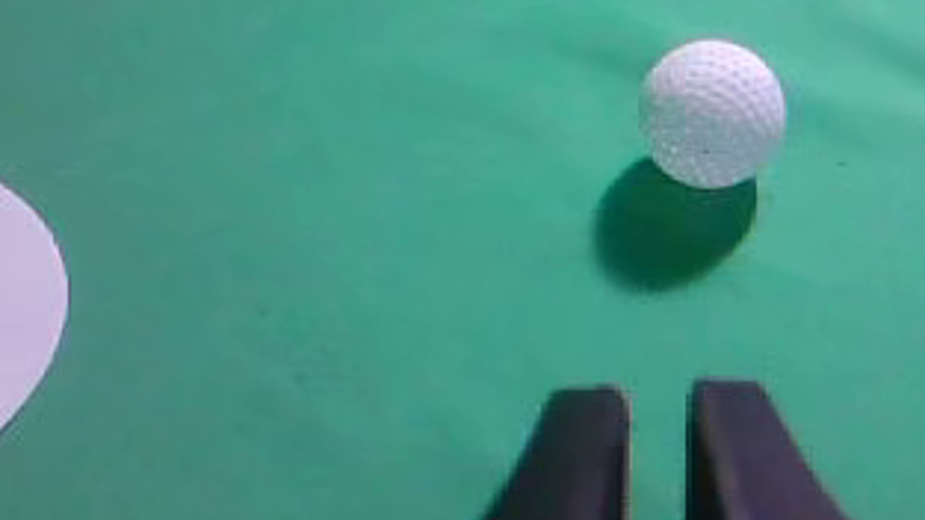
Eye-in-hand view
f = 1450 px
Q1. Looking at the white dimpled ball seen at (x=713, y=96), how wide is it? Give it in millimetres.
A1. About 36 millimetres.

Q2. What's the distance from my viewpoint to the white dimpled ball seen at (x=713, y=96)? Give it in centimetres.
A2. About 37 centimetres.

